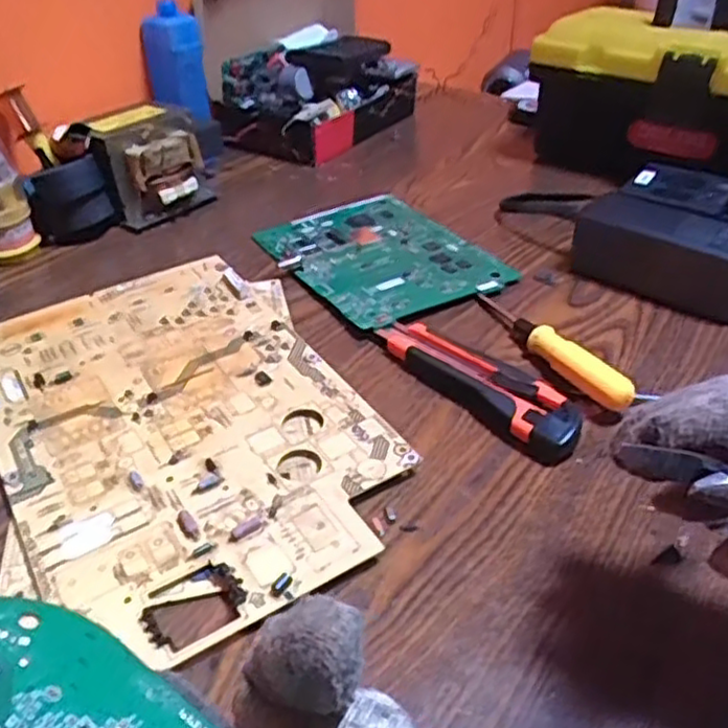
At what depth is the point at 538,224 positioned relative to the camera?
612 millimetres

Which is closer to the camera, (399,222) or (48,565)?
(48,565)

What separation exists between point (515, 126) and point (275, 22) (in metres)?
0.29

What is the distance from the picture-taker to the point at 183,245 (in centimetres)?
66.0

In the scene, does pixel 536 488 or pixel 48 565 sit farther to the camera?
pixel 536 488

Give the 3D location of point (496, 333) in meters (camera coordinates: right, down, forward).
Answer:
(0.092, -0.021, 0.510)

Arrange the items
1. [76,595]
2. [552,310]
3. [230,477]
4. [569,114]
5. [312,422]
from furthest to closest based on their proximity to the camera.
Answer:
[569,114] > [552,310] > [312,422] > [230,477] > [76,595]

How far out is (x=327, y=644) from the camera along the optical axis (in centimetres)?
16.0

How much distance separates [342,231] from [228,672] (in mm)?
411

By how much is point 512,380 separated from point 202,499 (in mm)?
191

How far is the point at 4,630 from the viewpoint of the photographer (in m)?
0.18

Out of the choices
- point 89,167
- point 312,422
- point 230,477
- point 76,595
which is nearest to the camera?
point 76,595

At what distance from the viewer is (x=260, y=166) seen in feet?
2.45

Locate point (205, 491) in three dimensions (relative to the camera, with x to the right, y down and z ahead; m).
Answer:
(-0.083, 0.066, 0.384)

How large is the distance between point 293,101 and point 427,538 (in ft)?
1.75

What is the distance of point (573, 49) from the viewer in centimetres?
63.1

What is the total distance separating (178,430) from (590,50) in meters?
0.46

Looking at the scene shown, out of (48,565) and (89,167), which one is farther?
(89,167)

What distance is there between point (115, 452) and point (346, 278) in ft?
0.76

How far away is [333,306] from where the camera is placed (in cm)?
53.2

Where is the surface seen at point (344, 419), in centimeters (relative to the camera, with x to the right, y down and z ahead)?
(-1.1, 3.2, 42.5)

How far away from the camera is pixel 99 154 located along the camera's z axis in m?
0.62

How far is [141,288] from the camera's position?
0.55m
